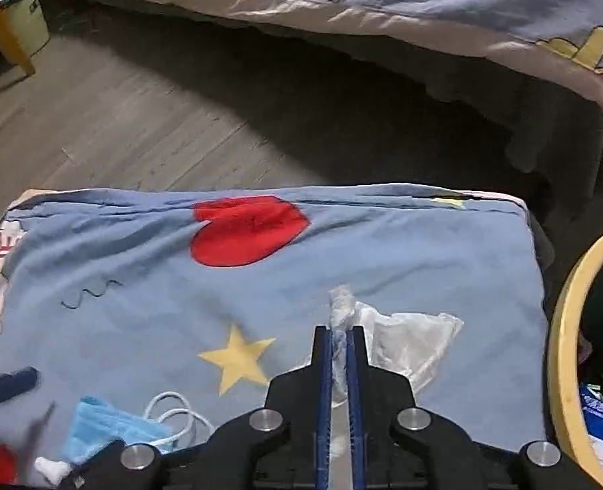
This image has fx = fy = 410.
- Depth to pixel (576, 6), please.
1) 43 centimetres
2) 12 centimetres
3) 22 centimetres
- 3
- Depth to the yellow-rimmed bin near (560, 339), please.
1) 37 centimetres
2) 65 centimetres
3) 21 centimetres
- 3
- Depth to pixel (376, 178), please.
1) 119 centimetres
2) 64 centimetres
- 2
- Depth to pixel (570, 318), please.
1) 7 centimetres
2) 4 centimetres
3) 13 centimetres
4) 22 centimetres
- 4
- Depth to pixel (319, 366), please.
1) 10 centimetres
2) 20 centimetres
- 1
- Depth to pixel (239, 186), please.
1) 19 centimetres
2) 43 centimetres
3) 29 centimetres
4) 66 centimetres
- 4
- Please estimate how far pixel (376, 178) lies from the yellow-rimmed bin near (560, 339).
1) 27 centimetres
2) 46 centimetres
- 2
